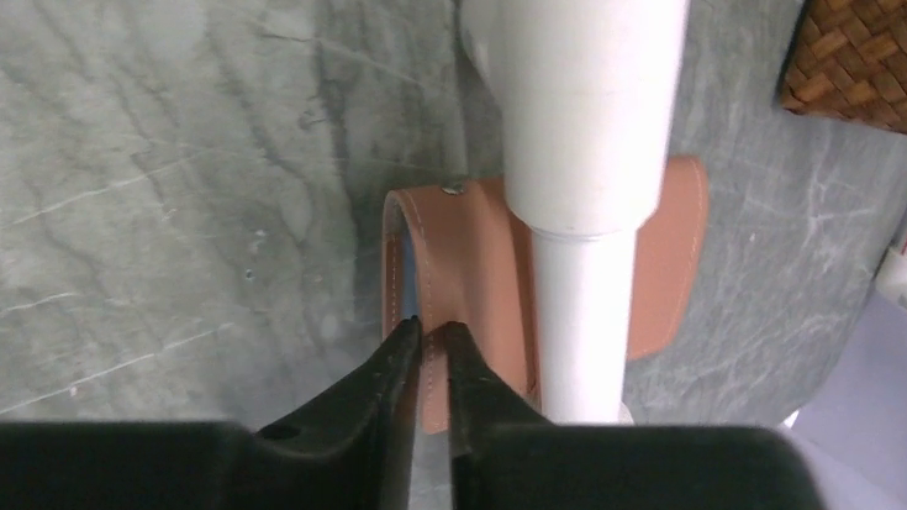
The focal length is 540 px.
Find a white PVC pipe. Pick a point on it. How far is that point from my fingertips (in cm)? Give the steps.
Where the fingertips would meet: pixel (430, 331), depth ≈ 14.9 cm
White PVC pipe: pixel (585, 267), depth ≈ 11.9 cm
Ahead = object depth - fingertip depth = 11.9 - 14.9 = -3.0 cm
Right of the fingertips ≈ 3.6 cm
Down from the fingertips ≈ -1.8 cm
Total distance = √(ahead² + right² + down²) = √((-3.0)² + 3.6² + (-1.8)²) = 5.0 cm
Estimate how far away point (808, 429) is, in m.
0.570
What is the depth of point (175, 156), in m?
0.113
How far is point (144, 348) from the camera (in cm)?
12.8
